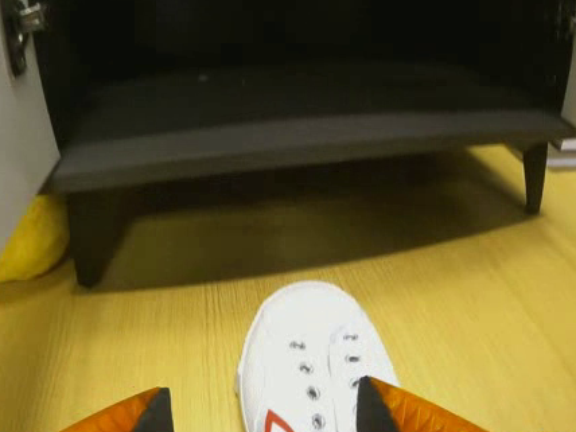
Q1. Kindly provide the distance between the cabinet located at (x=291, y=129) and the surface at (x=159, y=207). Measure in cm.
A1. 20.4

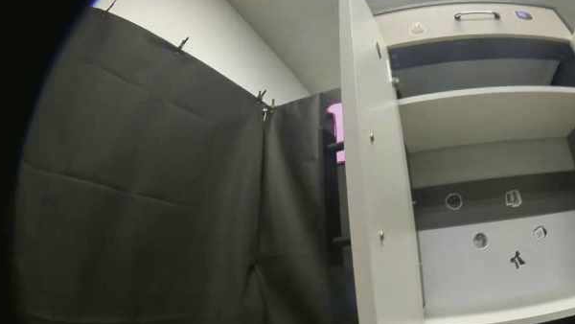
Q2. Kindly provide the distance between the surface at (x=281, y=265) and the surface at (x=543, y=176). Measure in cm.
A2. 81.3

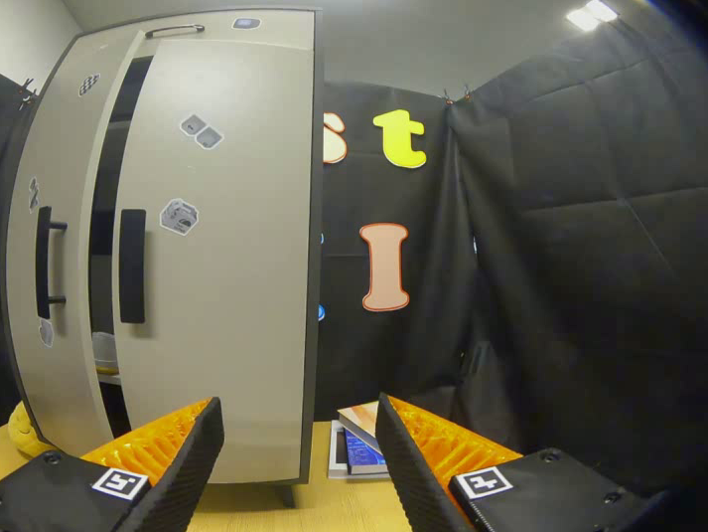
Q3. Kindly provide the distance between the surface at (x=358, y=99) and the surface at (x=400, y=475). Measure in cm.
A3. 126.0

